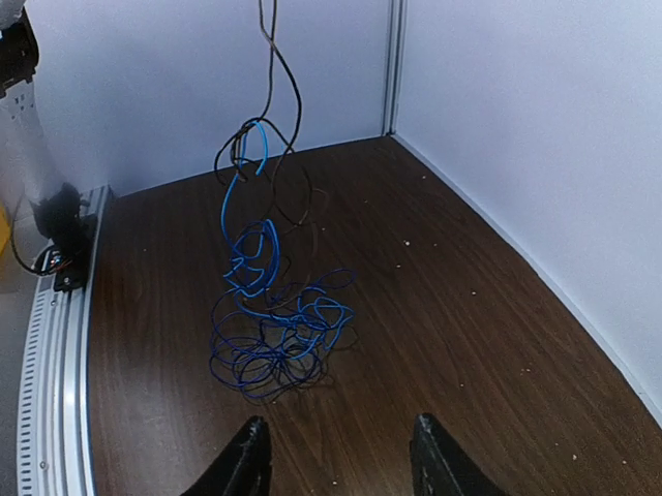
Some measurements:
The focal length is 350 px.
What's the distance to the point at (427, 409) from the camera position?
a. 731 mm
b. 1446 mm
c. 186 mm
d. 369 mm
d. 369 mm

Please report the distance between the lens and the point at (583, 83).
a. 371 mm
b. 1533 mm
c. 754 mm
a. 371 mm

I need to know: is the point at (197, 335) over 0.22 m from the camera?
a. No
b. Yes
b. Yes

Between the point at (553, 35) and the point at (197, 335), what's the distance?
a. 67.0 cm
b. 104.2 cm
a. 67.0 cm

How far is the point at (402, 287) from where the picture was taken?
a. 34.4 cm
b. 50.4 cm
b. 50.4 cm

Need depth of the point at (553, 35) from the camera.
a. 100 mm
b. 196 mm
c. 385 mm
c. 385 mm

